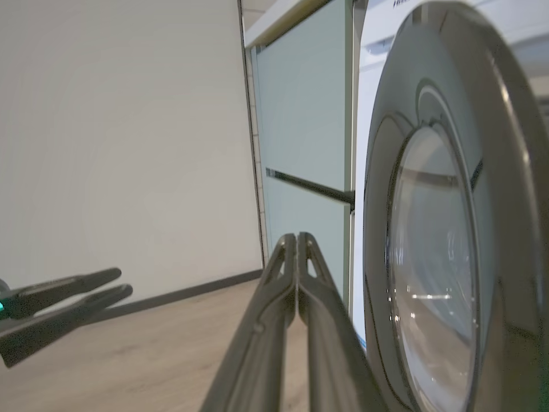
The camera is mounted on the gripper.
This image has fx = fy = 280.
Depth estimate for point (82, 131), please. Use centimeters. Number only.
Answer: 99.7
Give me the range from the camera to point (147, 169). Use centimeters. Number only.
Answer: 107.8
Give the depth of point (24, 268) relative to the camera. Use centimeters. Number only.
Answer: 103.4
How far is point (115, 16) to point (186, 85) in centimeters? Number only.
Answer: 30.1
Depth to point (130, 241), please. Use centimeters. Number only.
Answer: 113.2
Guess how far point (124, 207) is from the lens. Use centimeters. Number only.
Answer: 109.1
